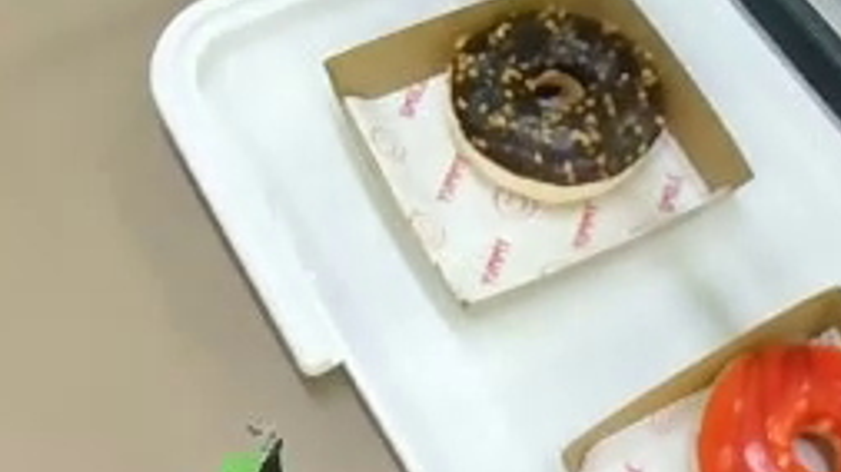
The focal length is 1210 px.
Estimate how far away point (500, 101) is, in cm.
49.8
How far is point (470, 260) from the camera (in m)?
0.491
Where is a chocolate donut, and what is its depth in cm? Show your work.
Position in the image: (553, 94)
Edges: (450, 104), (659, 104)
Apparent size = 659 − 450 = 209 px
True size ≈ 8.8 cm
Depth = focal length × true size / apparent size = 1210 × 8.8 / 209 = 50.9 cm
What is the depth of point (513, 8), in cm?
53.8
